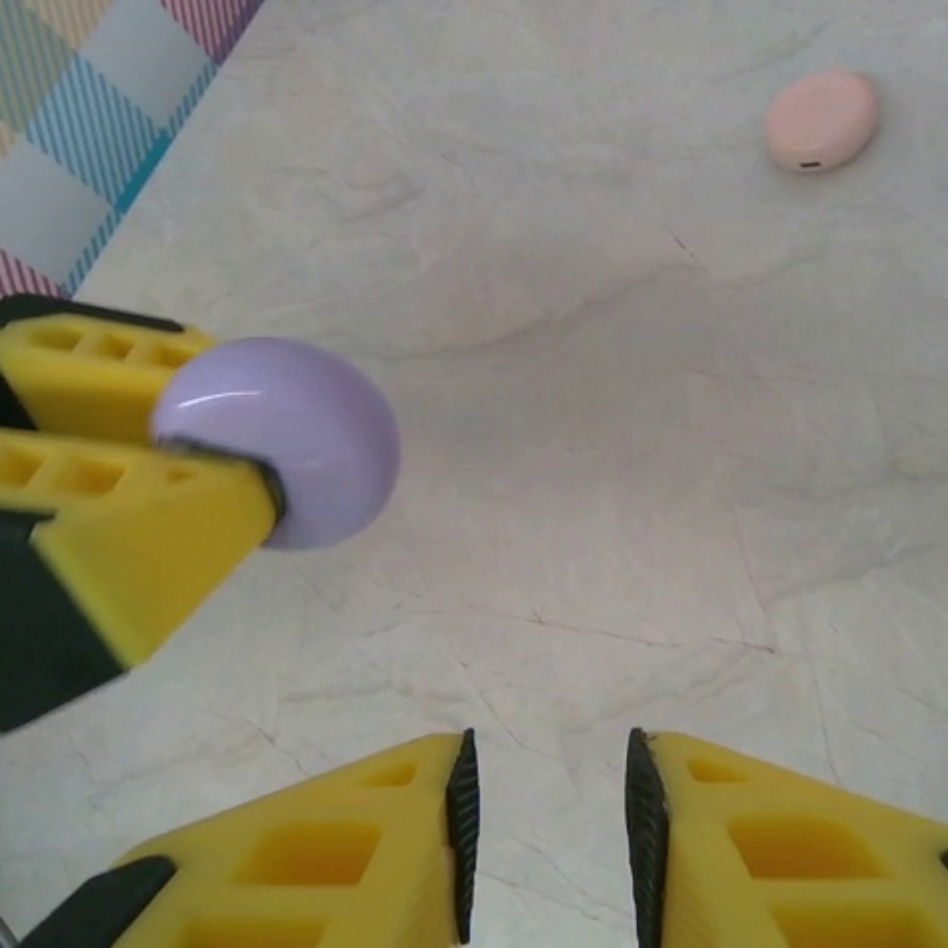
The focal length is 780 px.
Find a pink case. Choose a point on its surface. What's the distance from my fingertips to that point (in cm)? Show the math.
Where the fingertips would meet: at (550, 772), depth ~ 9.3 cm
Pink case: at (822, 121), depth ~ 34.9 cm
Ahead = object depth - fingertip depth = 34.9 - 9.3 = 25.6 cm
Right of the fingertips ~ 12.7 cm
Down from the fingertips ~ -19.6 cm
Straight-line distance = sqrt(ahead**2 + right**2 + down**2) = sqrt(25.6**2 + 12.7**2 + (-19.6)**2) = 34.7 cm
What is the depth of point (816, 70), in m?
0.385
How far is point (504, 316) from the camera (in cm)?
41.1
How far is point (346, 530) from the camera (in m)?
0.164
